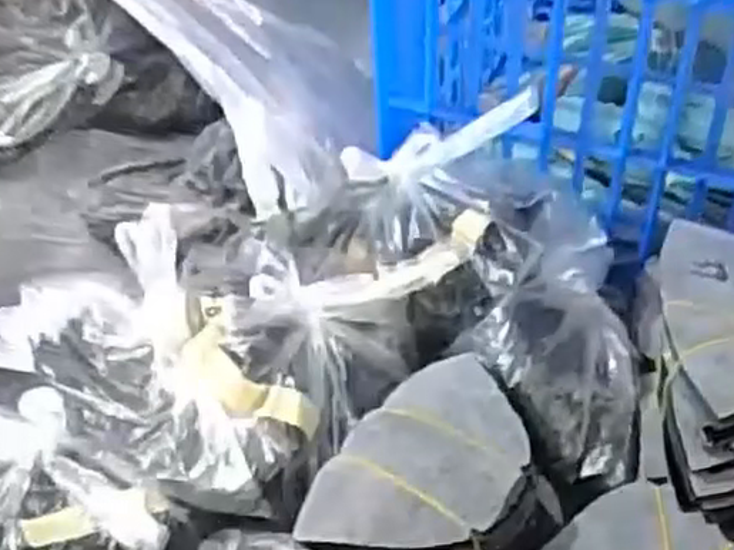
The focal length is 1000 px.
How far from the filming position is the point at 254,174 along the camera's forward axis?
0.67 metres

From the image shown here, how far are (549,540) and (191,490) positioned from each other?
21.1 cm

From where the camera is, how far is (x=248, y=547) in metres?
0.55

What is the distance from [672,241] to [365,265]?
0.678ft

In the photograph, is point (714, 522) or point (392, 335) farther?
point (392, 335)

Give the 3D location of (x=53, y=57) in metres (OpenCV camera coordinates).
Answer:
(-0.246, -0.172, 0.853)

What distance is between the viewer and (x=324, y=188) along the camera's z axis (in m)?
0.73

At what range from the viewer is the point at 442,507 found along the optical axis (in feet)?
1.78

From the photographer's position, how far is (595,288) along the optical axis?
676 mm

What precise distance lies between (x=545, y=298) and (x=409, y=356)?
0.323ft

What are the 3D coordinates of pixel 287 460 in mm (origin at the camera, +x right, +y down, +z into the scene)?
(-44, 111, 594)

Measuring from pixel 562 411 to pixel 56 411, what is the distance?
0.31 meters

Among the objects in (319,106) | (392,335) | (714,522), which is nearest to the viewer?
(714,522)

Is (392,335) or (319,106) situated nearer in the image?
(392,335)

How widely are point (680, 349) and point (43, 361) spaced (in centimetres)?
39.6

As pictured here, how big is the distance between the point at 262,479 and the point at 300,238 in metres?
0.22

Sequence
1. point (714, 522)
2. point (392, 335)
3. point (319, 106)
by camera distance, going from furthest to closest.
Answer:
point (319, 106) → point (392, 335) → point (714, 522)

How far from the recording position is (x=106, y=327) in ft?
2.20

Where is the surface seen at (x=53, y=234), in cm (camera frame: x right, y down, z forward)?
(-23.8, -2.9, 81.4)

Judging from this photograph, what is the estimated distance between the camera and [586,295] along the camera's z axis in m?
0.67

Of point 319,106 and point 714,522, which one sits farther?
point 319,106

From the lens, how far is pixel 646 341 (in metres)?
0.68

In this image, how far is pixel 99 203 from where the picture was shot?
81.7cm
